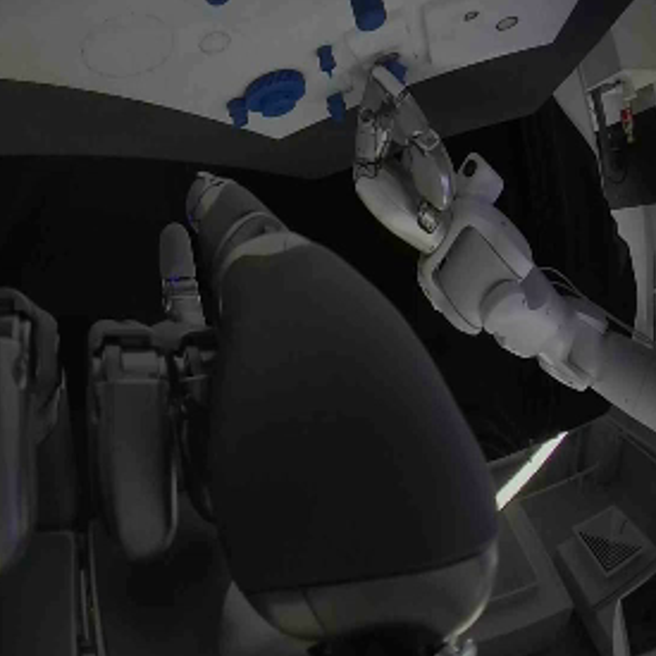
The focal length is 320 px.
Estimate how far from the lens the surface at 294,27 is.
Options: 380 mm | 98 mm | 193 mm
193 mm

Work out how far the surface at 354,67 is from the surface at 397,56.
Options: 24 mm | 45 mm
45 mm

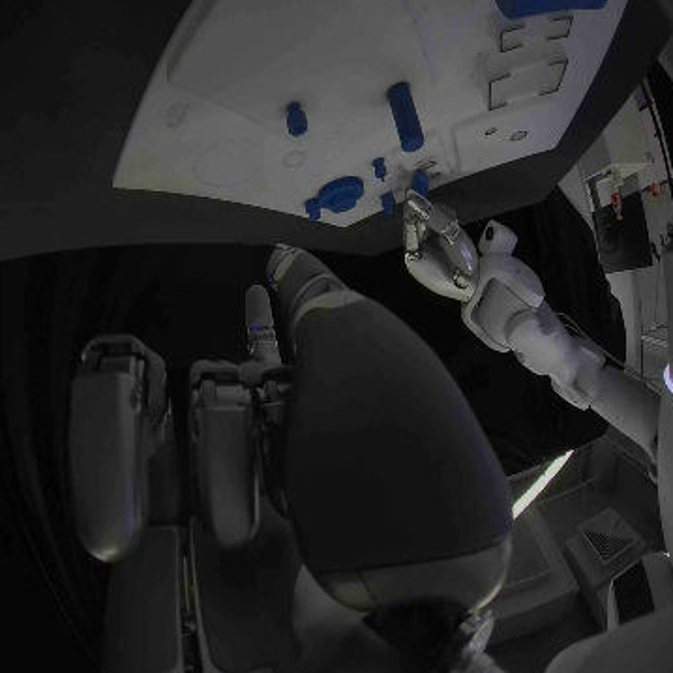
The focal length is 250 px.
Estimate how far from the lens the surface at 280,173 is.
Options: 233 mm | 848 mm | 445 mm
233 mm

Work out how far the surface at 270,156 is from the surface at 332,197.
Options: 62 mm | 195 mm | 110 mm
110 mm

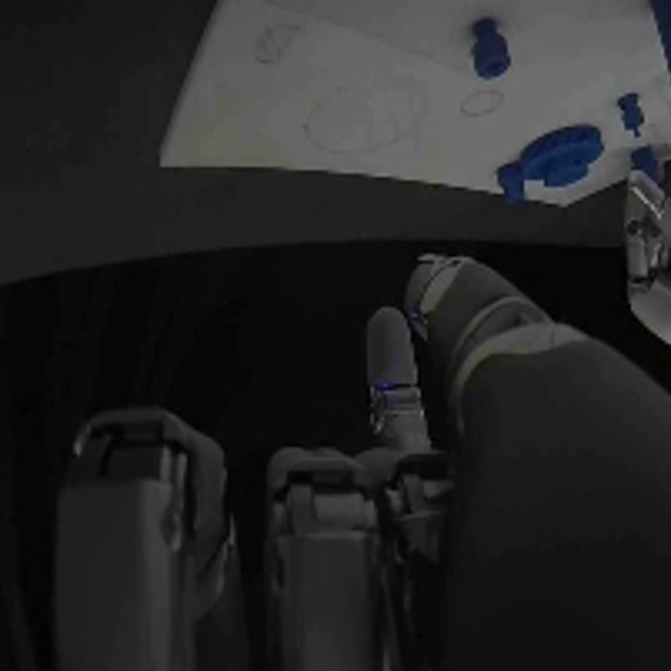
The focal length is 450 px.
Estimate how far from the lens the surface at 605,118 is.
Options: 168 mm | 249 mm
249 mm

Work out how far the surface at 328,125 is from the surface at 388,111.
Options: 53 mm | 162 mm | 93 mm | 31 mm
31 mm

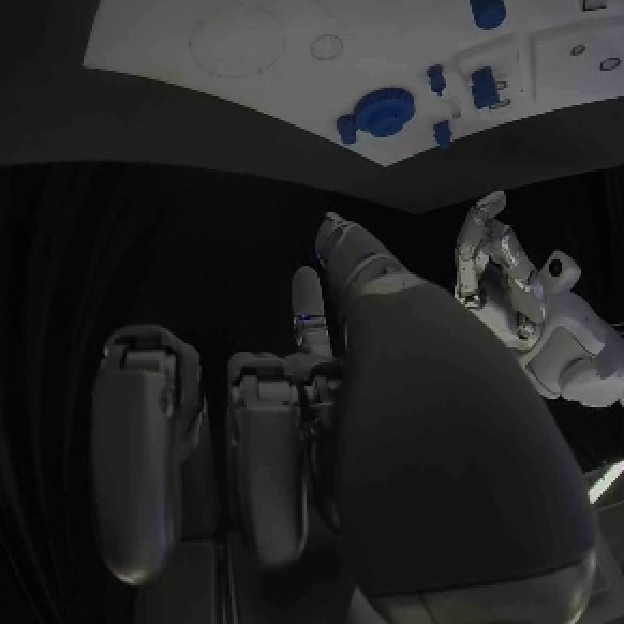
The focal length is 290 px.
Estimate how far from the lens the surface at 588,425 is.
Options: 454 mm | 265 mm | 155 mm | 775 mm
775 mm

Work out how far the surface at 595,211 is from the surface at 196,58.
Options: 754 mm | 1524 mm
1524 mm

